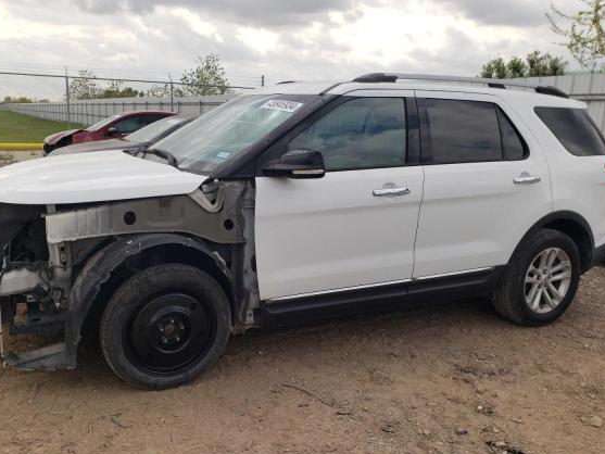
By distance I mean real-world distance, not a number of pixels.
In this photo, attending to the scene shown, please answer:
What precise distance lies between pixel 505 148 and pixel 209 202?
7.90 feet

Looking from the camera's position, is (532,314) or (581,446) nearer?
(581,446)

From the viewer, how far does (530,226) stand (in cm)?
461

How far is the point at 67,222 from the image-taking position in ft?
10.3

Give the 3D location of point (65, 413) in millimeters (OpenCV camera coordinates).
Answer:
(-1357, 1067, 3269)

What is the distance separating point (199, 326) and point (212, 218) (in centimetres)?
66

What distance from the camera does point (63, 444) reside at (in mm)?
2983

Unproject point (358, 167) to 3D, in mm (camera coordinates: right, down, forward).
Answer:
(372, -392, 3819)

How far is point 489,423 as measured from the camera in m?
3.41

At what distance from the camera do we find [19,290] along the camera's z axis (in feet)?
10.6

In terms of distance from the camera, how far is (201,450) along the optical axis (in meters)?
2.99

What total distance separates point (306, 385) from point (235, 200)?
1293 mm

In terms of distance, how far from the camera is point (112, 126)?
12901 millimetres

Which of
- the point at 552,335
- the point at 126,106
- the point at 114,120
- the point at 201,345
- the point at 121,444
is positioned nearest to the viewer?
the point at 121,444

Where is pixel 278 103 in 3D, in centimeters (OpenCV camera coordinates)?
(-17, -86, 399)

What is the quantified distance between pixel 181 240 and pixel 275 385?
1140mm

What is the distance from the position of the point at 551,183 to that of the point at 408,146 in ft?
4.58

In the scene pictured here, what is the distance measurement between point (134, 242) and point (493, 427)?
2.33 m

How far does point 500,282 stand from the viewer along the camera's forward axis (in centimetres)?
469

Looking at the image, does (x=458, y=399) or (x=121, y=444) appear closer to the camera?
(x=121, y=444)

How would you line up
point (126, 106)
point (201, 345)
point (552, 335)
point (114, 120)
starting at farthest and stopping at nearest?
point (126, 106), point (114, 120), point (552, 335), point (201, 345)

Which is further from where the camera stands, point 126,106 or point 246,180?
point 126,106

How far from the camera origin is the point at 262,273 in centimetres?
361
